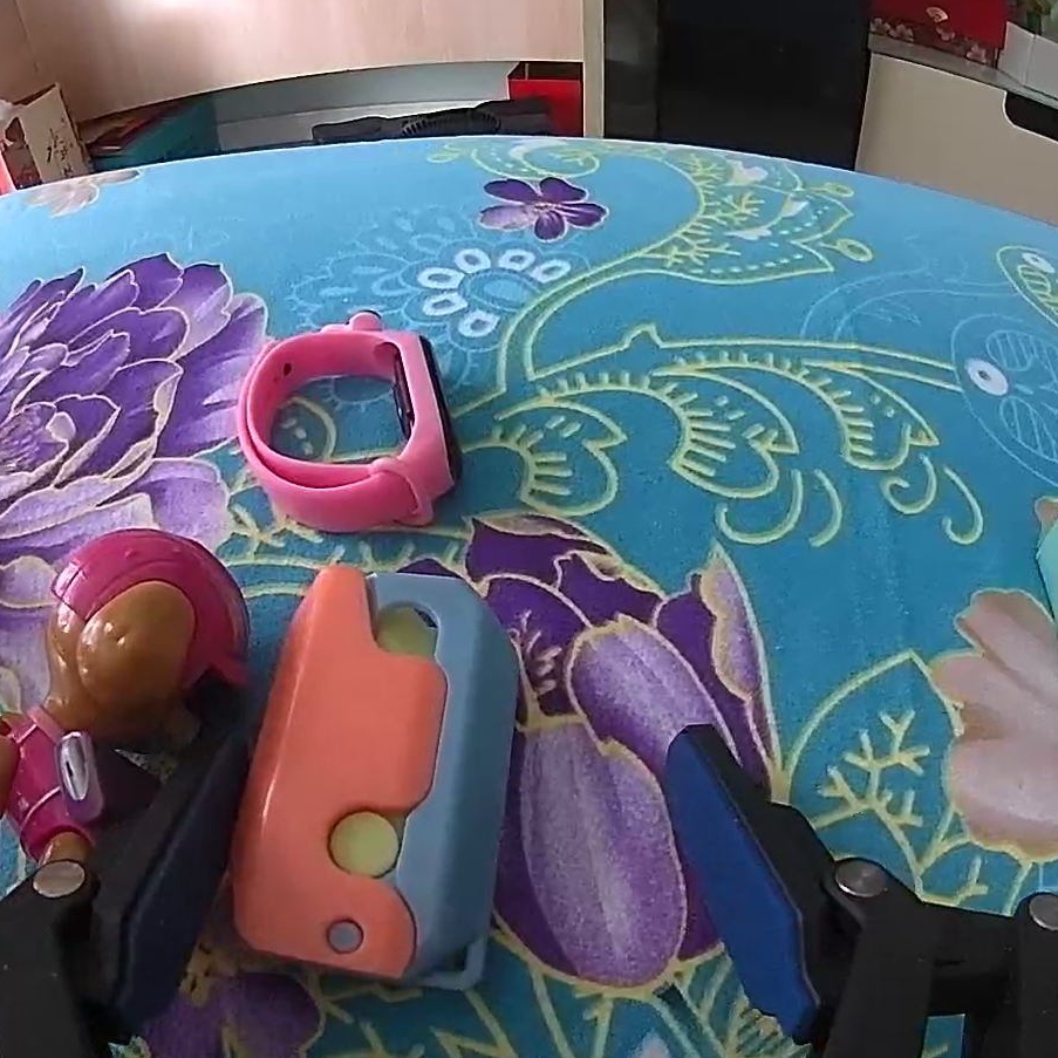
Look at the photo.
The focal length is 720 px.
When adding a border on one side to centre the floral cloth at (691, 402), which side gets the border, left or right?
right

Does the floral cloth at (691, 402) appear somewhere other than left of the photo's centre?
yes

